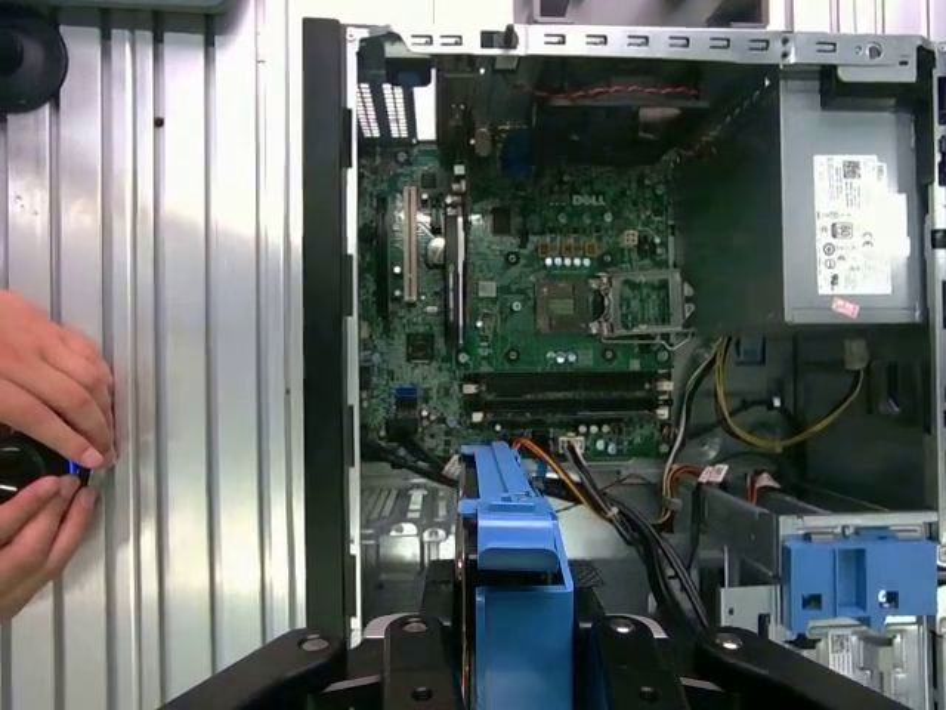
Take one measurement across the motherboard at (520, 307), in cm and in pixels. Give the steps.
Physical size ~ 20.2 cm
Edge pixels: (518, 437), (524, 175)
Size in pixels = sqrt((524 - 518)**2 + (437 - 175)**2) = 262 px
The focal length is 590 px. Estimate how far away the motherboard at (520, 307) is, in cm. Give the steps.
Distance from the camera = focal length * physical size / size in pixels = 590 * 20.2 / 262 = 45.5 cm
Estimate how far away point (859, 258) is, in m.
0.323
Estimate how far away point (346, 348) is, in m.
0.297
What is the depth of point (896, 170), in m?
0.325
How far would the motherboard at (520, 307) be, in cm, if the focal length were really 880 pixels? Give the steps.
Distance from the camera = focal length * physical size / size in pixels = 880 * 20.2 / 262 = 67.8 cm
